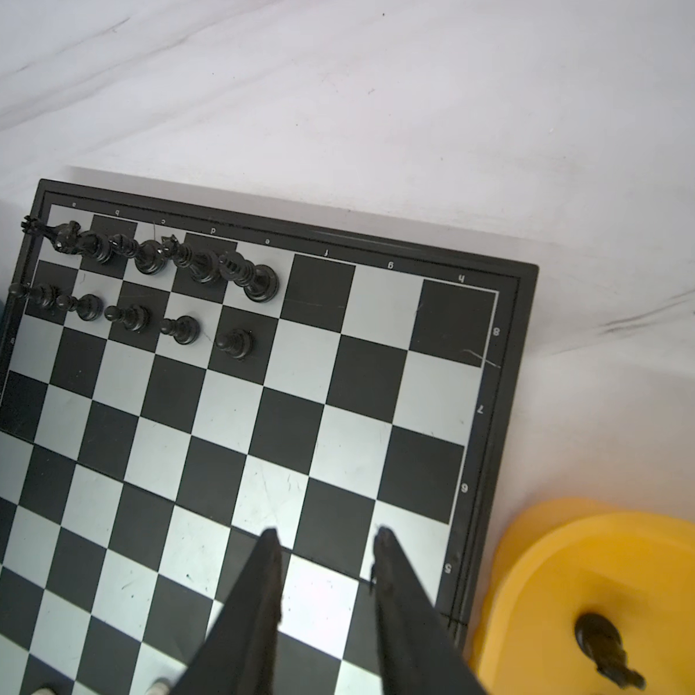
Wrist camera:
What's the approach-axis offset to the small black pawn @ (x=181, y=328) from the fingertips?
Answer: 130 mm
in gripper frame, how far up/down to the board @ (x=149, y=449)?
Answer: Down 73 mm
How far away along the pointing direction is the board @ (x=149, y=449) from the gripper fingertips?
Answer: 112 mm
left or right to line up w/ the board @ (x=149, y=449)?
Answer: Left
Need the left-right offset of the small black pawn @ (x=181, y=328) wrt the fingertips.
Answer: Left 75 mm
